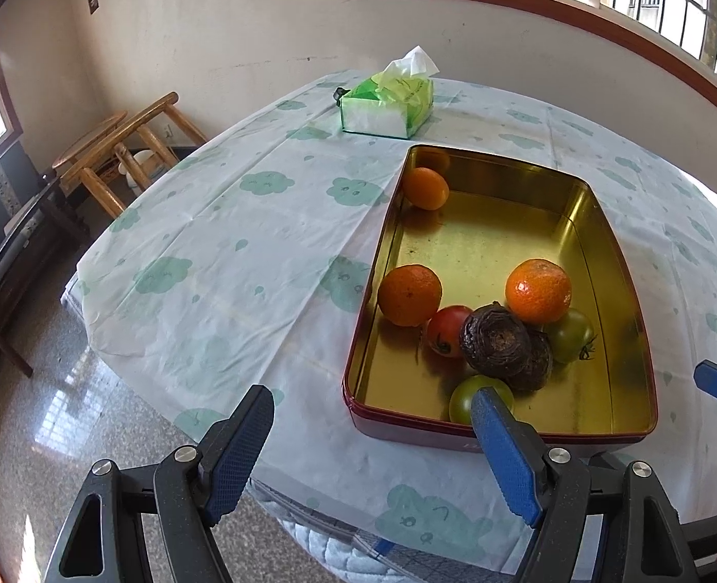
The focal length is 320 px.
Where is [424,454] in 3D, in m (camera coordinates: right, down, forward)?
(0.036, 0.089, 0.154)

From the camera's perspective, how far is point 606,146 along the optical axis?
390 mm

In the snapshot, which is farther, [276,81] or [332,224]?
[276,81]

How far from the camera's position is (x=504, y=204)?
27.5 centimetres

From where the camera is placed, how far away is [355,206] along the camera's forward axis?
283 millimetres

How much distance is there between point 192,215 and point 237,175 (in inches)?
3.07

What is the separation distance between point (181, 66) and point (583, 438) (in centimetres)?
186.2

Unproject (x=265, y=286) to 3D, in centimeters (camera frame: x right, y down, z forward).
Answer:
(-7.1, -0.4, 23.2)

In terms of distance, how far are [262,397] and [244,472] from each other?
0.095 ft

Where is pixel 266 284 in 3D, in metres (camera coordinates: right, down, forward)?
(-0.070, -0.005, 0.233)

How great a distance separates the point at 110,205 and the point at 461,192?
67.8 cm

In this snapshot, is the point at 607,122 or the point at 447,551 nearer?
the point at 447,551

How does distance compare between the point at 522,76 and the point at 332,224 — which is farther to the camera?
the point at 522,76

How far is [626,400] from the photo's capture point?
136 millimetres

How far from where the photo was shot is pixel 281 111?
465 millimetres

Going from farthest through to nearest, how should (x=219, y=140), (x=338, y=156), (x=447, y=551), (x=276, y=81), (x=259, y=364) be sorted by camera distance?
1. (x=276, y=81)
2. (x=219, y=140)
3. (x=338, y=156)
4. (x=259, y=364)
5. (x=447, y=551)

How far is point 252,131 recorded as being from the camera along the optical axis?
16.49 inches

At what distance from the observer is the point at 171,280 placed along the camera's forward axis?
24.3 cm

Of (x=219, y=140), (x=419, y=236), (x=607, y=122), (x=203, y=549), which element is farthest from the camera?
(x=607, y=122)

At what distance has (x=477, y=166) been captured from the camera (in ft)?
0.845

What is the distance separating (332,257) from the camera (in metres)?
0.244

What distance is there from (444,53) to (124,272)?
0.999 meters

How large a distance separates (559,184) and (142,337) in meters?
0.385
